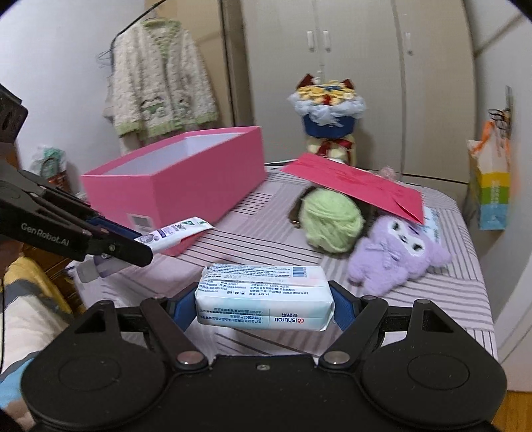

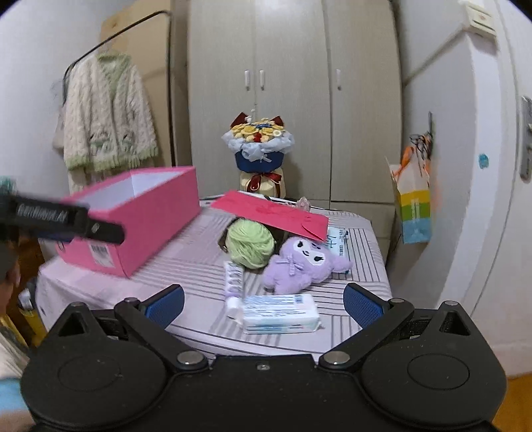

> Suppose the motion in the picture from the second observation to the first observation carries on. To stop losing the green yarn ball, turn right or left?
Right.
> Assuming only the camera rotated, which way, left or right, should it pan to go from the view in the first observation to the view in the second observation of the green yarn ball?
Right.
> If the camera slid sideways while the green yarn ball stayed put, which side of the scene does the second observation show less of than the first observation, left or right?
Left.
